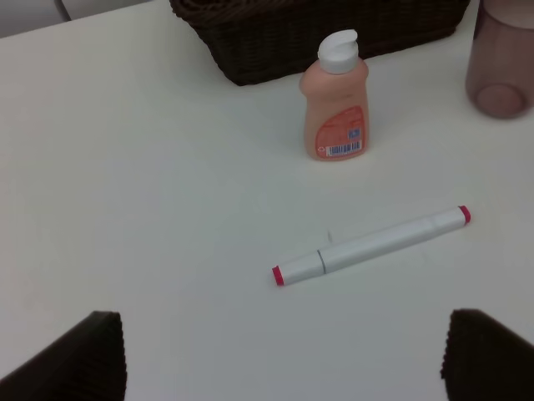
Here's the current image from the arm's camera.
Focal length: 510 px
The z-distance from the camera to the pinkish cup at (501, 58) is 40.0cm.
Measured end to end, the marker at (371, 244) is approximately 15.7cm.
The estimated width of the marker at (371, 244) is 1.7cm.
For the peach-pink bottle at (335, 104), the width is 4.9cm.
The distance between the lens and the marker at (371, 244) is 38.3cm.
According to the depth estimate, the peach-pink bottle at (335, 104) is 39.2cm from the camera.
